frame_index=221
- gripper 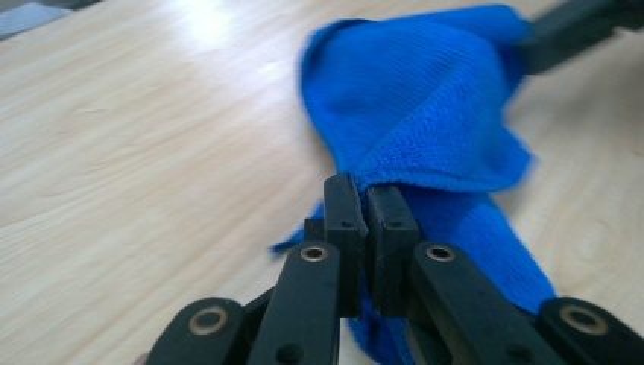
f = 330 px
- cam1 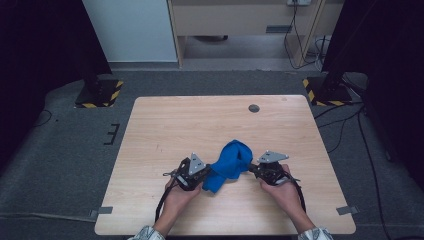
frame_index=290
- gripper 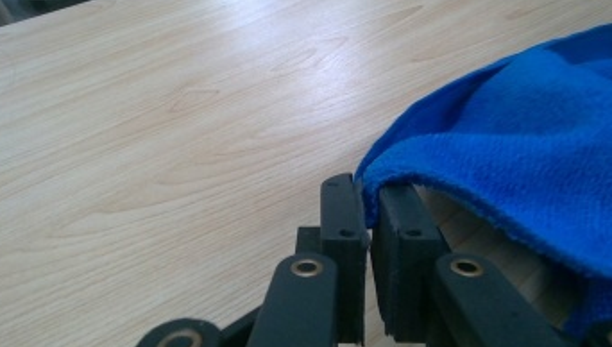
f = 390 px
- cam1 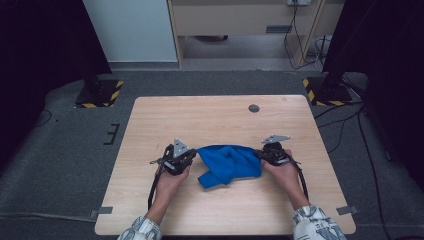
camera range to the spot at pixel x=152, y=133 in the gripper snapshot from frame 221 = 21.8 cm
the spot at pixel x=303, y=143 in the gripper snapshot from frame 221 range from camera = 20.0 cm
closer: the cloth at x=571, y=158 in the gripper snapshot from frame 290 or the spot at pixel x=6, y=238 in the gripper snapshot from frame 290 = the cloth at x=571, y=158 in the gripper snapshot from frame 290
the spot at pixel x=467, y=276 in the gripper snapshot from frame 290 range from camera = 6.6 cm
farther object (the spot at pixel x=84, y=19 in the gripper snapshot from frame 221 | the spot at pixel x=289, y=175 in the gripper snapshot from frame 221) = the spot at pixel x=84, y=19 in the gripper snapshot from frame 221
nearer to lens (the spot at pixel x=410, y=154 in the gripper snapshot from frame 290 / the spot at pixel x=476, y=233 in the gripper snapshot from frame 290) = the spot at pixel x=410, y=154 in the gripper snapshot from frame 290
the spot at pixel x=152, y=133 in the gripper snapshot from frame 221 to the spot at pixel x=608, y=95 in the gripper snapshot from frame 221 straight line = 29.4 cm
